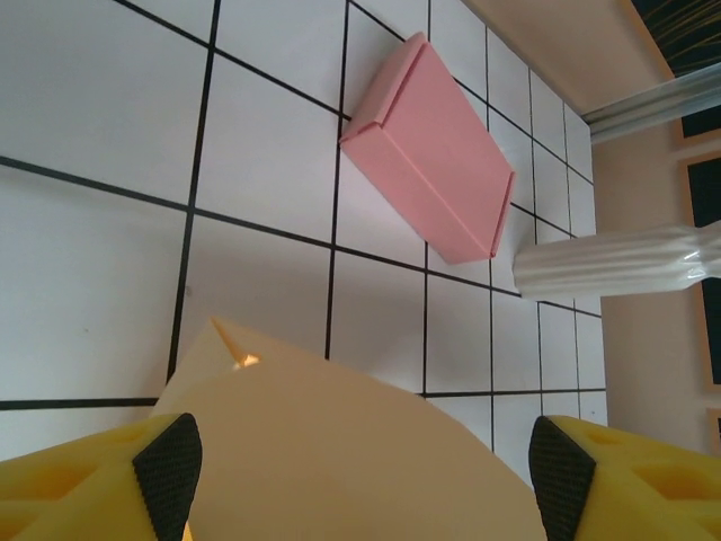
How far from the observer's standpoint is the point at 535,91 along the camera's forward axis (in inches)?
22.25

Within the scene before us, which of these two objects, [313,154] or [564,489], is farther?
[313,154]

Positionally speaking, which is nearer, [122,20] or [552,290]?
[122,20]

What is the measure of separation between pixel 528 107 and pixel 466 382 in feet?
1.170

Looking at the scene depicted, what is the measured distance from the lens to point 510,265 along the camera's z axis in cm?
46.8

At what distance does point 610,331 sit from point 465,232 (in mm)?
439

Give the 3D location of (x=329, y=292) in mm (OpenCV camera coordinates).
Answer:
(-19, 13, 299)

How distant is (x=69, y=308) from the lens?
7.75 inches

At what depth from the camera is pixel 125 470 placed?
0.068m

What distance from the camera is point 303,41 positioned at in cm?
30.9

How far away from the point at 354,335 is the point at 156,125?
0.176m

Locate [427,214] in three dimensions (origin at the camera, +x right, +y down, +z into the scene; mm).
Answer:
(53, -45, 345)

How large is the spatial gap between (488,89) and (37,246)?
0.443 metres

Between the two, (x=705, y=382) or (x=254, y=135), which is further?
(x=705, y=382)

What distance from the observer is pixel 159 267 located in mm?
226

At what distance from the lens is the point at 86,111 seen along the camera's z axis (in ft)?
0.691

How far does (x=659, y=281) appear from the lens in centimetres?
38.1
